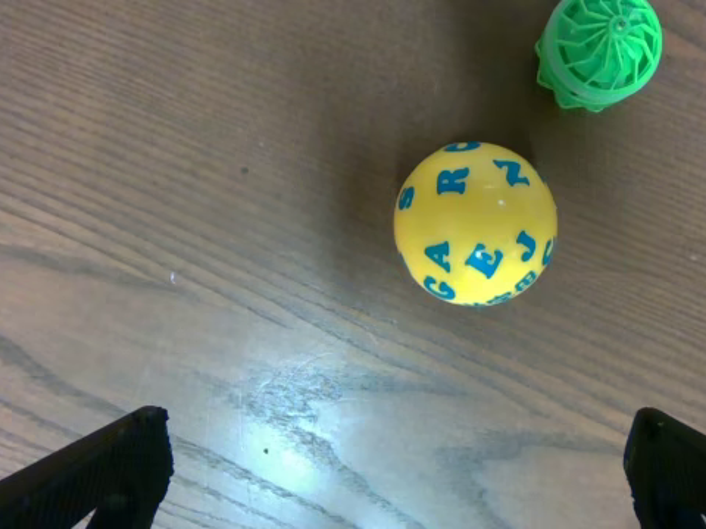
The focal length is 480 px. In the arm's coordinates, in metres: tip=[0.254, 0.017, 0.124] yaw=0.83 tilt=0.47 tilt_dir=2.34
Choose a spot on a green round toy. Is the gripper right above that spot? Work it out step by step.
Green round toy: at (599, 46)
Where the gripper would land: (381, 338)
Gap right in the image ≈ 0.091 m
Gap up in the image ≈ 0.129 m
Image right, in the arm's axes = (cos(yaw), sin(yaw)) = (cos(0.83), sin(0.83)) = (0.675, 0.738)
Image up, in the arm's axes = (-sin(yaw), cos(yaw)) = (-0.738, 0.675)
Move = gap right * image right + gap up * image up = 0.091 * (0.675, 0.738) + 0.129 * (-0.738, 0.675) = (-0.034, 0.154) m
New position = tip + move = (0.254, 0.017) + (-0.034, 0.154) = (0.220, 0.171) m
Length of the move = sqrt((-0.034)^2 + 0.154^2) = 0.158 m
Lined up (within 0.02 m)? 0.158 >= 0.02, so no
